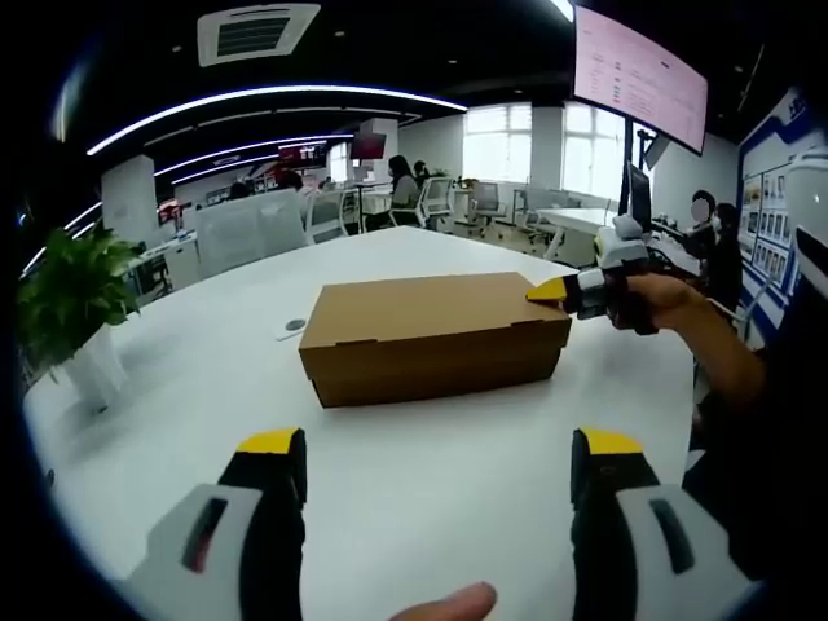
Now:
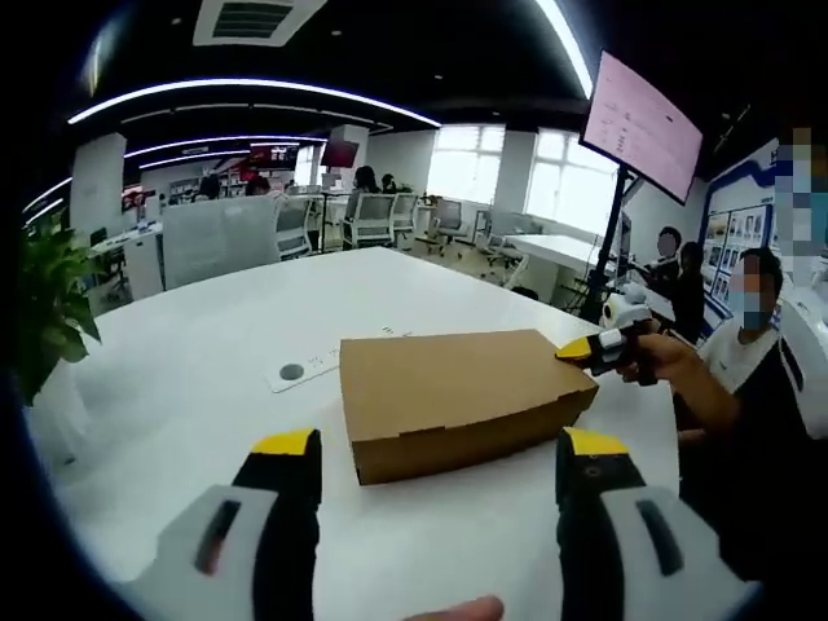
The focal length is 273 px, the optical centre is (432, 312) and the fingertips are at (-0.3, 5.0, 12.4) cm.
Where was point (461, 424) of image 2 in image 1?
[395, 339]
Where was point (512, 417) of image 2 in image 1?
[458, 339]
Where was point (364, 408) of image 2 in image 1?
[321, 328]
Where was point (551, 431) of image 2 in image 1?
[529, 371]
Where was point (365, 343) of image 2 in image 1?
[344, 286]
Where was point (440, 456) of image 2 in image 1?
[398, 379]
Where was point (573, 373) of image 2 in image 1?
[547, 313]
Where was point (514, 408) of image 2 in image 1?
[459, 330]
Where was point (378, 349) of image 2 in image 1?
[355, 290]
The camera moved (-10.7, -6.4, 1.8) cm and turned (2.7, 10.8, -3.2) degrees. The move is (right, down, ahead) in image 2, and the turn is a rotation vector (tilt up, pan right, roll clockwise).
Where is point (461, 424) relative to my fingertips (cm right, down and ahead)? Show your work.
Match in image 1: (395, 339)
Lens distortion: small
With the camera's turn undone = (395, 339) rotated by (-2.7, -10.8, 3.2) degrees = (338, 350)
Parallax in x = 338 − 461 = -123 px
Pixels from centre = 338 − 432 = -94 px
Depth = (focal length × move right − pixels from centre × move ahead) / parallax = (273 × (-10.7) − (-94) × 1.8) / (-123) = (-2921.1 − (-169.2)) / (-123) = -2751.9 / (-123) = 22.4 cm
Right of the camera ≈ 2.5 cm
Down from the camera ≈ 9.8 cm
From the fingertips = (right, down, depth) − fingertips = (2.5, 9.8, 22.4) − (-0.3, 5.0, 12.4) = (2.8, 4.8, 10.0) cm
Would the fingertips close on that exact spot? no
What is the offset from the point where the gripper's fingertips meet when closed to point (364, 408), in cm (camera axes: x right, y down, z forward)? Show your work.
Match in image 1: (321, 328)
Lens distortion: small
With the camera's turn undone = (321, 328) rotated by (-2.7, -10.8, 3.2) degrees = (253, 335)
Parallax in x = 253 − 364 = -111 px
Pixels from centre = 253 − 432 = -179 px
Depth = (focal length × move right − pixels from centre × move ahead) / parallax = (273 × (-10.7) − (-179) × 1.8) / (-111) = (-2921.1 − (-322.2)) / (-111) = -2598.9 / (-111) = 23.4 cm
Right of the camera ≈ -6.3 cm
Down from the camera ≈ 8.7 cm
From the fingertips = (right, down, depth) − fingertips = (-6.3, 8.7, 23.4) − (-0.3, 5.0, 12.4) = (-6.0, 3.7, 11.0) cm
Would the fingertips close on that exact spot? no
